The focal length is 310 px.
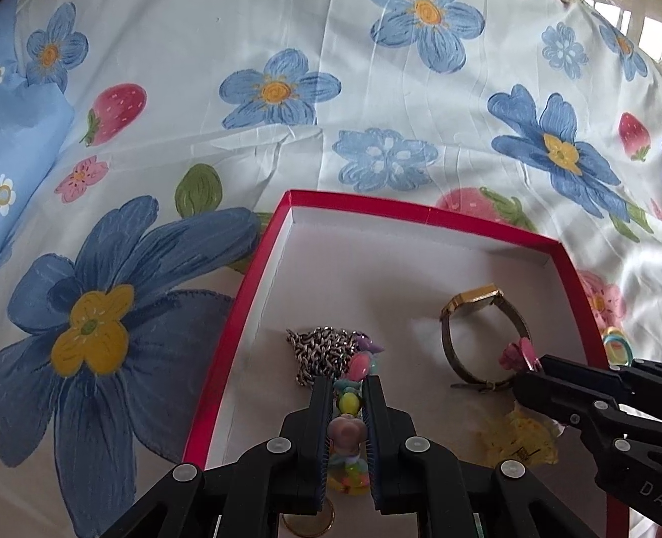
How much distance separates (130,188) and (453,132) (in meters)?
0.379

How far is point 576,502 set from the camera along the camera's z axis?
0.089 meters

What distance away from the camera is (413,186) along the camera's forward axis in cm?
28.6

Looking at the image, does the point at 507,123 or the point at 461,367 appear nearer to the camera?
the point at 461,367

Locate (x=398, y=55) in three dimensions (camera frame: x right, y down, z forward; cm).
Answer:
(8.2, -28.1, 32.7)

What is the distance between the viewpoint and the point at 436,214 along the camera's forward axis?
0.671 feet

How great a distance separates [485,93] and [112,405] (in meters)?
0.530

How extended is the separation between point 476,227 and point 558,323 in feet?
0.296

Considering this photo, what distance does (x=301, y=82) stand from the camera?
33.0 centimetres

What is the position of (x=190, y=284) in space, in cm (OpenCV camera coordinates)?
(-8.8, 0.8, 18.0)

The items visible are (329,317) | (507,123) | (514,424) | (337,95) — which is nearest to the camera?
(514,424)

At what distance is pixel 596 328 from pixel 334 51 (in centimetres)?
39.6

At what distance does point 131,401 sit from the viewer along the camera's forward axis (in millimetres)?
133

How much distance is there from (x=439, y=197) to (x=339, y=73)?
0.213 meters

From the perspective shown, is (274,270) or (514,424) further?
(274,270)

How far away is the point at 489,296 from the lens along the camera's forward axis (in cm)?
15.9

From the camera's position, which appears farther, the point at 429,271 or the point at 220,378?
the point at 429,271

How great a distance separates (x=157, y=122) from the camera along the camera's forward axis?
1.055 ft

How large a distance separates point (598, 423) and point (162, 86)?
20.03 inches

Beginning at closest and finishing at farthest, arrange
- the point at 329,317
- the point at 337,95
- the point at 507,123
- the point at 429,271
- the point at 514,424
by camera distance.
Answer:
the point at 514,424 < the point at 329,317 < the point at 429,271 < the point at 337,95 < the point at 507,123

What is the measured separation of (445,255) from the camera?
20.3 centimetres

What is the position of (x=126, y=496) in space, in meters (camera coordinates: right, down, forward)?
(-0.108, 0.110, 0.100)

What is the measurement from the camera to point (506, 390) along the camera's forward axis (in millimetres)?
140
